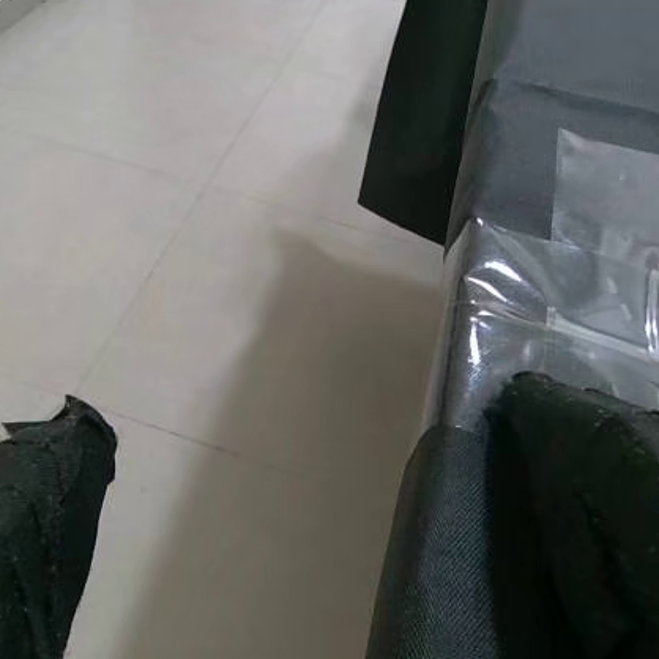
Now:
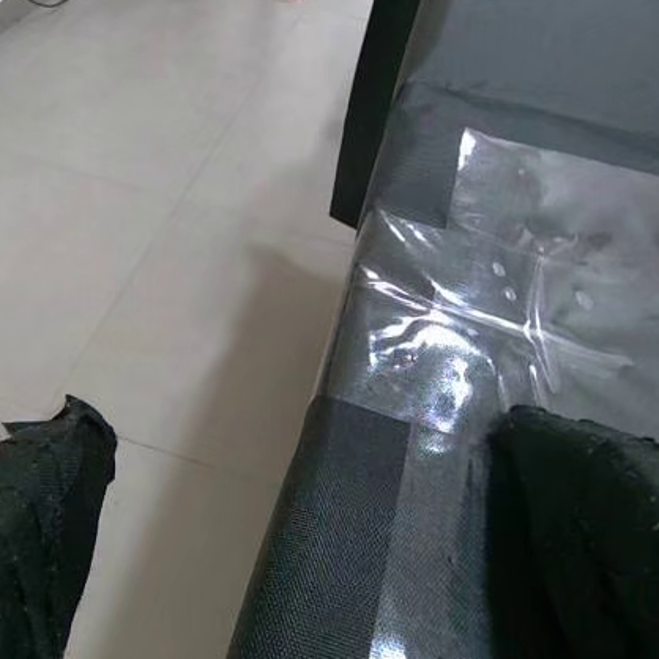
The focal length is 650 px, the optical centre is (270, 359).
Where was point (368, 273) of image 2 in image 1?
moved
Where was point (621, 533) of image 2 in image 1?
on the gripper
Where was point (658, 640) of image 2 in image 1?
on the gripper
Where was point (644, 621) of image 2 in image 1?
on the gripper
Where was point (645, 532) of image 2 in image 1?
on the gripper
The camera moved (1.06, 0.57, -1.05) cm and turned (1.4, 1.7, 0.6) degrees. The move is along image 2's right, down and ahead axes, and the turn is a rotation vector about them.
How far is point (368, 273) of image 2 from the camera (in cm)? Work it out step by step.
Same point in image 1: it moved, so can't triangulate
Estimated depth ~ 15.1 cm
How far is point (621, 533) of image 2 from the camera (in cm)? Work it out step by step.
Same point in image 1: it moves with the camera, so can't triangulate
Estimated depth ~ 7.2 cm
